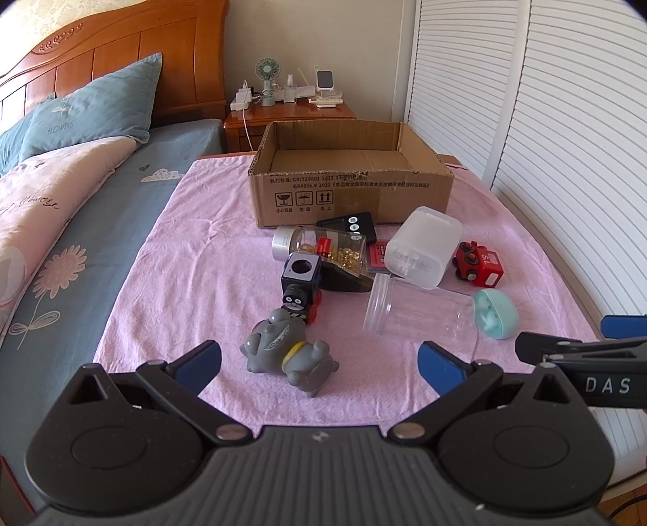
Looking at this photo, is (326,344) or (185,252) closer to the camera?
(326,344)

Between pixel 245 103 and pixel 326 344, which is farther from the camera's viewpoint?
pixel 245 103

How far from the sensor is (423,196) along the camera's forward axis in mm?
354

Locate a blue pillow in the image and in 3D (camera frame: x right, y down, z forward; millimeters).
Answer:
(93,109), at (-819, -588, 733)

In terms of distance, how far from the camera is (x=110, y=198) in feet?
2.005

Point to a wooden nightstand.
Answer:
(291, 117)

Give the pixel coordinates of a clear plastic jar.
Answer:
(416, 312)

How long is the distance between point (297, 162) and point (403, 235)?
283 millimetres

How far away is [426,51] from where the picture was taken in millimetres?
962

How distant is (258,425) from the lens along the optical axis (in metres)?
0.202

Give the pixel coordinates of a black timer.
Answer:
(349, 225)

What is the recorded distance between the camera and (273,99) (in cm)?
108.4

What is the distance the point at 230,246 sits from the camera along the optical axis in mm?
354

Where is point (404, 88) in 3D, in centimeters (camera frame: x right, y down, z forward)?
(40.8, -88.9, 122.2)

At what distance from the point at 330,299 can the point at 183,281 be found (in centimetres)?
16.4

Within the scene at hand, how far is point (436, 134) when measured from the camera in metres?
1.051

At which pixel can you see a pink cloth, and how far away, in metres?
[210, 259], 0.336 metres

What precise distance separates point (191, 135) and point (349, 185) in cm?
80.5

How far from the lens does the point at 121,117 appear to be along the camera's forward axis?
77.2cm

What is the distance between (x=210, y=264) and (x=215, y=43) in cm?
106.5

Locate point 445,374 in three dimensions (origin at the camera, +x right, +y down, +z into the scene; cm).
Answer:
(5.0, 4.0, 10.8)

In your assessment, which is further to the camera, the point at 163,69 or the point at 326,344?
the point at 163,69

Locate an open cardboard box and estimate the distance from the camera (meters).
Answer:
[351,194], 0.349 meters
